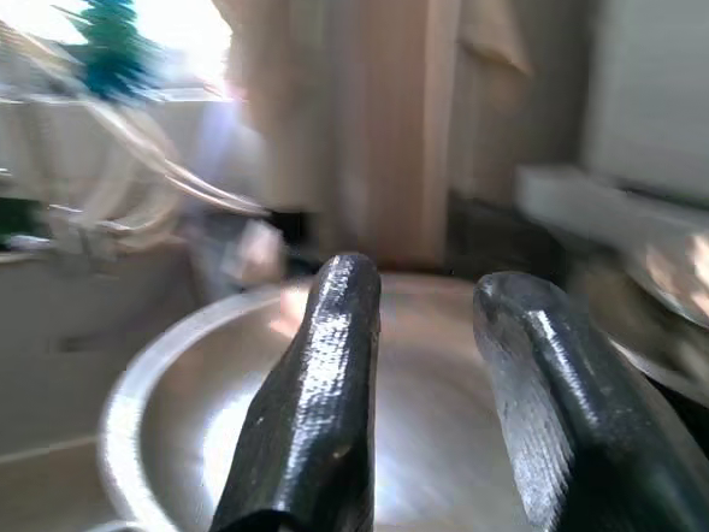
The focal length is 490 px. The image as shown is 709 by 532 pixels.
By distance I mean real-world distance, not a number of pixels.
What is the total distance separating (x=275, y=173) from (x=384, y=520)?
33.4 cm

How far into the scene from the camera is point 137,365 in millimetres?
192

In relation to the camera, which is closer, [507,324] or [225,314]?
[507,324]

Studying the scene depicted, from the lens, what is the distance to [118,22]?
1.134 feet

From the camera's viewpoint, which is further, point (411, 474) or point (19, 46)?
point (19, 46)

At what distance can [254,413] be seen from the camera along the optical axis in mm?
62

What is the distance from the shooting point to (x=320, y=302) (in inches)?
2.99

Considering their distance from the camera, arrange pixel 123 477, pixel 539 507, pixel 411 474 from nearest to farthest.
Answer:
pixel 539 507
pixel 123 477
pixel 411 474

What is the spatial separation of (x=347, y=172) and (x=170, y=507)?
0.244m

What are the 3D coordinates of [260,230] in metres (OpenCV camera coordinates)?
(-0.075, -0.029, 0.387)

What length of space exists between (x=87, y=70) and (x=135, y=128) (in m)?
0.079

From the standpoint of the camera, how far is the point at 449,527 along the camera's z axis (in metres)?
0.155

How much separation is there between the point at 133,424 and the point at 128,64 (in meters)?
0.289

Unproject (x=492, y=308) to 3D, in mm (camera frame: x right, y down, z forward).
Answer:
(24, 7, 85)

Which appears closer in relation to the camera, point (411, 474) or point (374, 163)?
point (411, 474)

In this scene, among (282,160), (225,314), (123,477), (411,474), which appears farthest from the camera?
(282,160)

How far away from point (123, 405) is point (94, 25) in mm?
301

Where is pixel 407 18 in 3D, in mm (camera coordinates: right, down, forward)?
(34, -159, 308)

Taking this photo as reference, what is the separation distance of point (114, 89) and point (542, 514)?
1.276 feet

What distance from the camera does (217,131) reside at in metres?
0.495

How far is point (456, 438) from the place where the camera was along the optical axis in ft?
0.637

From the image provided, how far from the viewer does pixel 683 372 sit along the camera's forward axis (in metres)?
0.219

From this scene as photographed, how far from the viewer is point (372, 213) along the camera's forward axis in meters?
0.350
